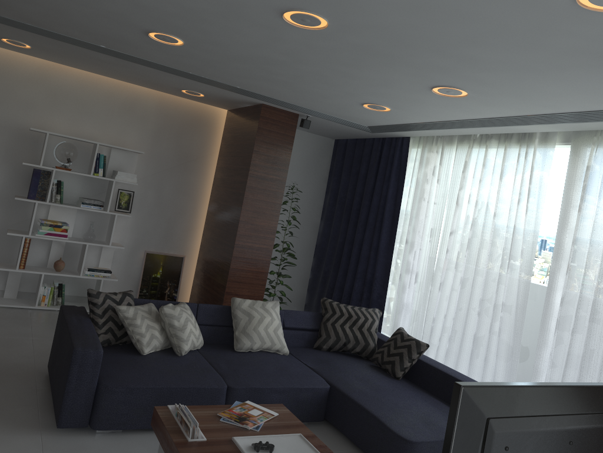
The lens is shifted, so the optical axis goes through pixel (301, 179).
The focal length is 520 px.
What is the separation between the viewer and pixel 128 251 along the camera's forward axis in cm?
607

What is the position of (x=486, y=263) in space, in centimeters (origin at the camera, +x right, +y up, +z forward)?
(166, -75, 467)

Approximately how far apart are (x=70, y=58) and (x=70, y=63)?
0.35m

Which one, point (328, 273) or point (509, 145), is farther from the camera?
point (328, 273)

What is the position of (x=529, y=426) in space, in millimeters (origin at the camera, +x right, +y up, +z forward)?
(450, -487, 1028)

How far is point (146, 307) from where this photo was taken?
3925mm

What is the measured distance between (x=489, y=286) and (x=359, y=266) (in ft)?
5.90

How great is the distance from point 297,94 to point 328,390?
8.22 feet

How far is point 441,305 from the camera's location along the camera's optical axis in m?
5.08

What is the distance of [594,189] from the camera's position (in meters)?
3.95

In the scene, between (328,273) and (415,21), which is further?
(328,273)

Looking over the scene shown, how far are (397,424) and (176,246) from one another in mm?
3753

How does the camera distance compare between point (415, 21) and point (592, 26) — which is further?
point (415, 21)

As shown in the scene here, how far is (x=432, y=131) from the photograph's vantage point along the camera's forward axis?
207 inches

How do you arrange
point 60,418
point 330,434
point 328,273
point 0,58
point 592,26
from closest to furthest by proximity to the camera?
1. point 592,26
2. point 60,418
3. point 330,434
4. point 0,58
5. point 328,273

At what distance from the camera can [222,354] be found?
4063mm

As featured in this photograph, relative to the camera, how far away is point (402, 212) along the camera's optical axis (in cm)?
586

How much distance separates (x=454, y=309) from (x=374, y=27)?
10.6ft

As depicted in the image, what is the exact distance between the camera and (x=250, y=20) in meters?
3.00

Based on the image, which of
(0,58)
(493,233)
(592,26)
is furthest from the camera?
(0,58)

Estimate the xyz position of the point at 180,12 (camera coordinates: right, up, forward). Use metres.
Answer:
(-0.72, 0.99, 3.08)

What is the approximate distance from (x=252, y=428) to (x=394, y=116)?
3.07 metres

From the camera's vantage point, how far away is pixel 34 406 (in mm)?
3297
